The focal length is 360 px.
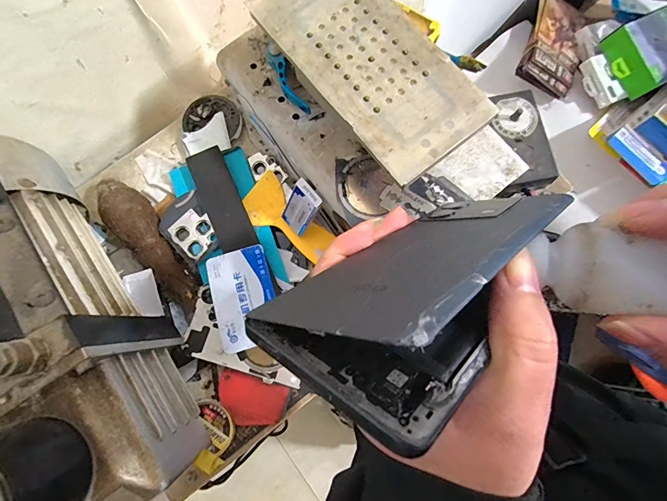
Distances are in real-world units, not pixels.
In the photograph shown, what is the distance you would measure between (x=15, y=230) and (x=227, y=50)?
0.680 feet

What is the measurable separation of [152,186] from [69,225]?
0.354 ft

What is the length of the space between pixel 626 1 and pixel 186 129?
39.80 inches

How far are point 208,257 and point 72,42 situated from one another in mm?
224

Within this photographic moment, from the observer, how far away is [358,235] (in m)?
0.18

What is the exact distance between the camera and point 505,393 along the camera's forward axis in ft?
0.40

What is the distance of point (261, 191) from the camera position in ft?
1.11

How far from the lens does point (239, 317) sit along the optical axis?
1.028ft

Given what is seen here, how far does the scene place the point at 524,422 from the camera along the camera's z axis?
0.12 metres

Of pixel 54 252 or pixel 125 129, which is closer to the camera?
pixel 54 252

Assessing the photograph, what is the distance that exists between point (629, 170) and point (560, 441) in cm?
69.4

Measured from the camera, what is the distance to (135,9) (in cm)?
32.4

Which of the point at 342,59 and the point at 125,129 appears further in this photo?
the point at 125,129

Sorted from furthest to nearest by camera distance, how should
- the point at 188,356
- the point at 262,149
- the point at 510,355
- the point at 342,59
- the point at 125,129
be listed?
the point at 125,129, the point at 262,149, the point at 188,356, the point at 342,59, the point at 510,355

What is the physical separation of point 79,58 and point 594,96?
909 millimetres

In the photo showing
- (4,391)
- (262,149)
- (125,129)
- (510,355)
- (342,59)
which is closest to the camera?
(510,355)

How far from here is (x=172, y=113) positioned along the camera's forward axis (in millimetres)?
439

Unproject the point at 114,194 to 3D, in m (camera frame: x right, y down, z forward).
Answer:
(-0.194, -0.049, 0.319)

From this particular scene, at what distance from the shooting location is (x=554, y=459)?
0.28 meters

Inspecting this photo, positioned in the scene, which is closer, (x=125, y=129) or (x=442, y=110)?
(x=442, y=110)

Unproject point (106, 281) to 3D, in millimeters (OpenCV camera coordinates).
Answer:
(-165, 22, 262)

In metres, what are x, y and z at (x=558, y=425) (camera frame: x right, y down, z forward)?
(0.184, 0.142, 0.294)

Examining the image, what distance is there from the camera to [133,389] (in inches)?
8.42
